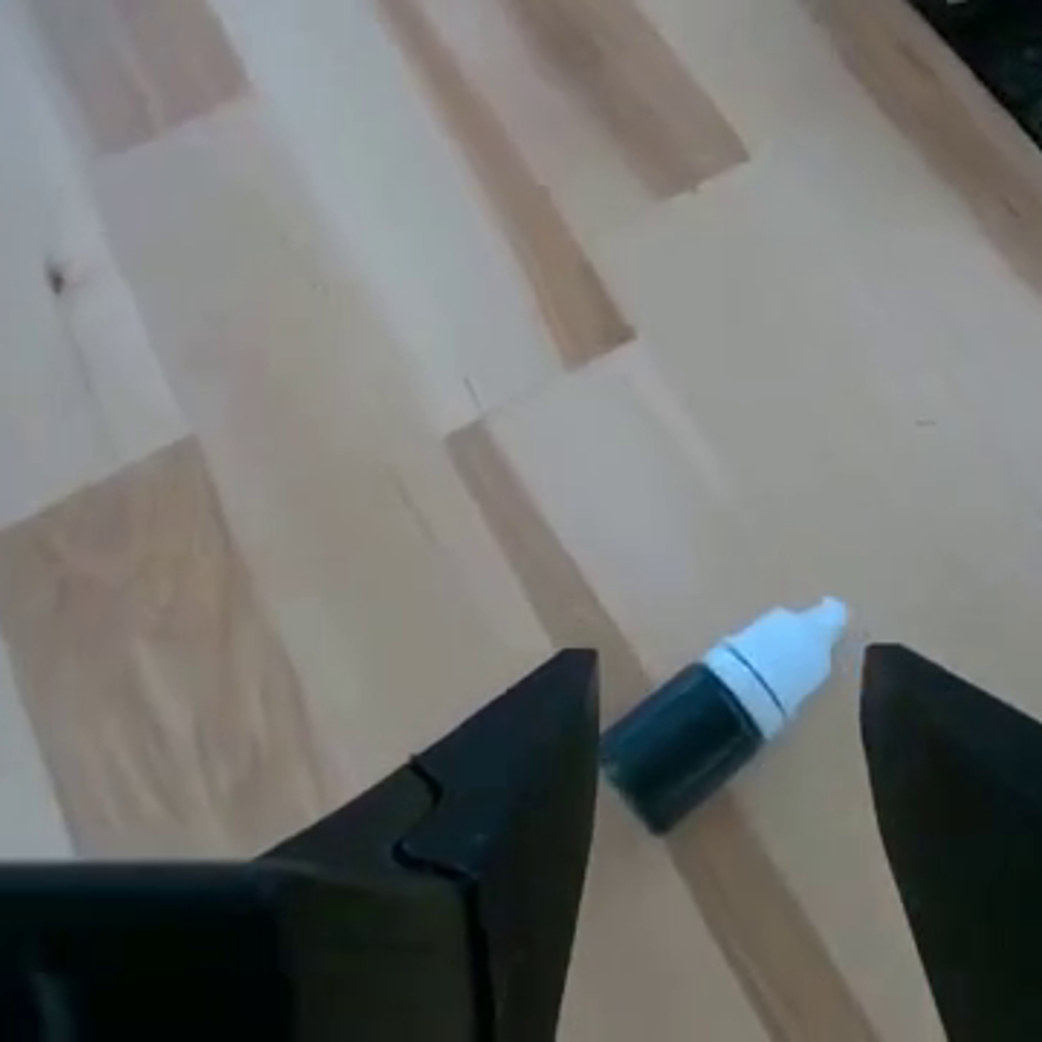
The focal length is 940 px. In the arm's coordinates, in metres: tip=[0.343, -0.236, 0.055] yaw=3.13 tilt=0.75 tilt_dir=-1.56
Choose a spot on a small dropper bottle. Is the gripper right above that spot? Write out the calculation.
Small dropper bottle: at (681, 742)
Where the gripper would land: (721, 756)
Offset right in the picture ≈ -0.006 m
Offset up in the picture ≈ 0.002 m
Picture right, in the arm's axes = (cos(yaw), sin(yaw)) = (cos(3.13), sin(3.13)) = (-1.000, 0.012)
Picture up, in the arm's axes = (-sin(yaw), cos(yaw)) = (-0.012, -1.000)
Move = offset right × picture right + offset up × picture up = -0.006 × (-1.000, 0.012) + 0.002 × (-0.012, -1.000) = (0.006, -0.002) m
New position = tip + move = (0.343, -0.236) + (0.006, -0.002) = (0.349, -0.238) m
Distance to move = √(0.006² + (-0.002)²) = 0.006 m
Lined up (within 0.02 m)? 0.006 < 0.02, so yes
